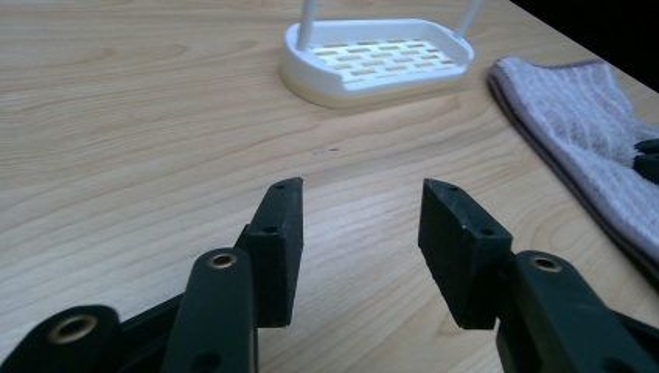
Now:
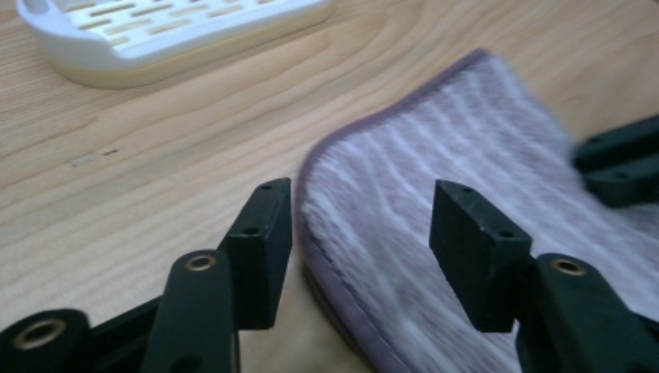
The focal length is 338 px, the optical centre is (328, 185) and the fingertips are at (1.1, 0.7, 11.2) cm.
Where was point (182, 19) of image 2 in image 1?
[369, 68]
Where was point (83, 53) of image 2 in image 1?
[324, 81]
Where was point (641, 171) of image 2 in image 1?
out of view
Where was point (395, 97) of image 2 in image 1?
[511, 152]
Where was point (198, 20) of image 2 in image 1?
[380, 72]
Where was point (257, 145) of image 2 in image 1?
[426, 165]
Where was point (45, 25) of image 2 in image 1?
[306, 59]
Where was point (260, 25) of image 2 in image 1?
[421, 83]
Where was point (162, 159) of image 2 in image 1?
[367, 161]
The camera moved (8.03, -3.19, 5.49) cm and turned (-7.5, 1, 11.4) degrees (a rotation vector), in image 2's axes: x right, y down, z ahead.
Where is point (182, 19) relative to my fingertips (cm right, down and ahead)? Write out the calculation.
Same point in image 1: (369, 68)
Lens distortion: small
Without the rotation = (369, 68) rotated by (7.5, -1, -11.4) degrees = (335, 11)
Disparity in x = 335 - 182 = 153 px
Pixels from centre = 335 - 328 = 7 px
Depth = (focal length * move right - pixels from centre * move ahead) / disparity = (338 * 8.03 - 7 * 5.49) / 153 = (2714.14 - 38.43) / 153 = 2675.71 / 153 = 17.5 cm
Right of the camera = (x - centre x) * depth / focal length = (182 - 328) * 17.5 / 338 = -7.6 cm
Down from the camera = (y - centre y) * depth / focal length = (19 - 185) * 17.5 / 338 = -8.6 cm
Offset = (right, down, depth) - fingertips = (-7.6, -8.6, 17.5) - (1.1, 0.7, 11.2) = (-8.7, -9.3, 6.3) cm
Between the fingers? no
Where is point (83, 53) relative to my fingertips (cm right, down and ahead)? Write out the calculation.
Same point in image 1: (324, 81)
Lens distortion: small
Without the rotation = (324, 81) rotated by (7.5, -1, -11.4) degrees = (292, 34)
Disparity in x = 292 - 83 = 209 px
Pixels from centre = 292 - 328 = -36 px
Depth = (focal length * move right - pixels from centre * move ahead) / disparity = (338 * 8.03 - (-36) * 5.49) / 209 = (2714.14 - (-197.64)) / 209 = 2911.78 / 209 = 13.9 cm
Right of the camera = (x - centre x) * depth / focal length = (83 - 328) * 13.9 / 338 = -10.1 cm
Down from the camera = (y - centre y) * depth / focal length = (53 - 185) * 13.9 / 338 = -5.4 cm
Offset = (right, down, depth) - fingertips = (-10.1, -5.4, 13.9) - (1.1, 0.7, 11.2) = (-11.2, -6.1, 2.7) cm
Between the fingers? no
